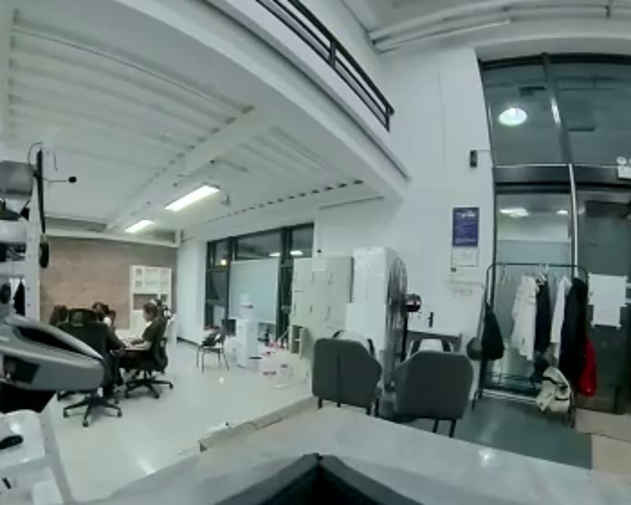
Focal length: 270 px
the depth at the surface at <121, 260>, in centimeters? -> Somewhere near 503.3 centimeters.
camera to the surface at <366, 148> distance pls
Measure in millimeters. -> It's about 2614 millimeters away.
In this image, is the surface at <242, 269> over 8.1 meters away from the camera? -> No.
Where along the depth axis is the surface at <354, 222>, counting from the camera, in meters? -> Around 3.751 meters.
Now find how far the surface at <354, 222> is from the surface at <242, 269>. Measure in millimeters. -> Roughly 2486 millimeters in a straight line.
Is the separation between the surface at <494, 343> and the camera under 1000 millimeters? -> No.
